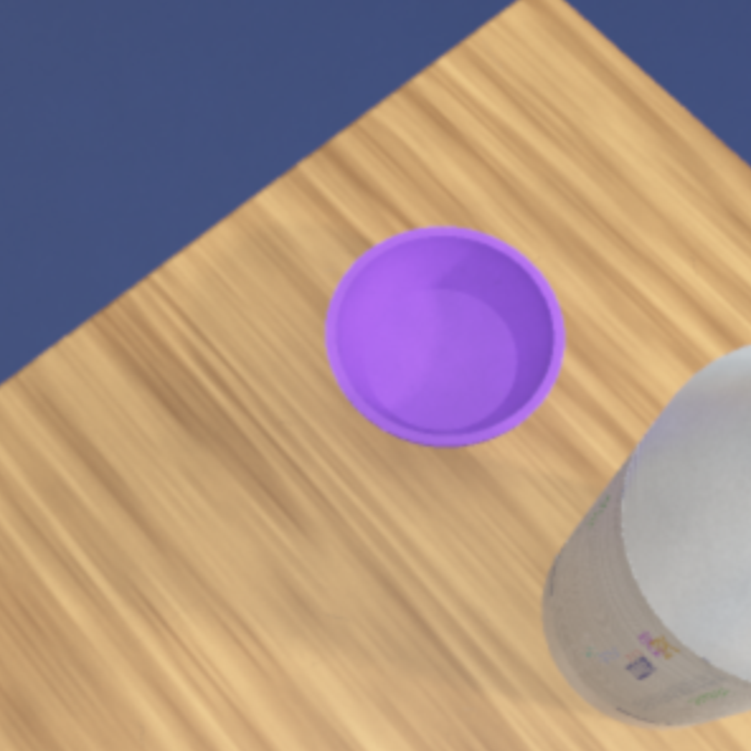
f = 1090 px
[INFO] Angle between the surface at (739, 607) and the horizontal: 61°
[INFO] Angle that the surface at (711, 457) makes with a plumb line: 29°
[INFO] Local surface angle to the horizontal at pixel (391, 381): 0°
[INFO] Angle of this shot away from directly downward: 23°
